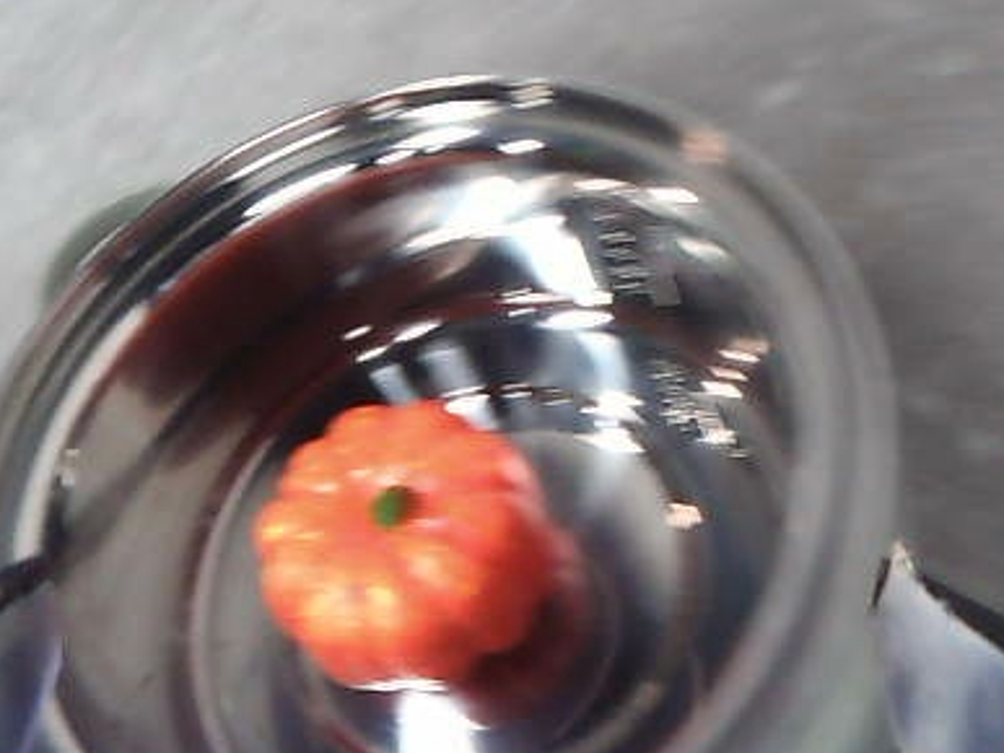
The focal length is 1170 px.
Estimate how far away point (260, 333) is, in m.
0.383
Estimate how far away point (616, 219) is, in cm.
31.8
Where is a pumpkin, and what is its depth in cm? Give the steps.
Pixel: (395, 538)
Edges: (305, 653), (510, 448)
Span in the image = sqrt((510 - 305)^2 + (653 - 448)^2) = 290 px
Actual span: about 7.7 cm
Distance = focal length * actual span / span in the image = 1170 * 7.7 / 290 = 31.1 cm
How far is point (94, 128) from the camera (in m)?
0.616
